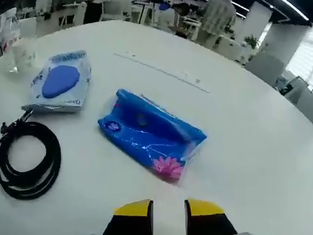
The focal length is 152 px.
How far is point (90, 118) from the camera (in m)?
0.20
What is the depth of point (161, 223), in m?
0.14
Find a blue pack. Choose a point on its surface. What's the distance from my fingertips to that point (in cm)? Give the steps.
Where the fingertips would meet: at (181, 198), depth ≈ 12.8 cm
Blue pack: at (151, 135), depth ≈ 20.0 cm
Ahead = object depth - fingertip depth = 20.0 - 12.8 = 7.2 cm
Right of the fingertips ≈ -3.3 cm
Down from the fingertips ≈ -5.6 cm
Straight-line distance = √(ahead² + right² + down²) = √(7.2² + (-3.3)² + (-5.6)²) = 9.7 cm
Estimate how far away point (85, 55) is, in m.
0.29
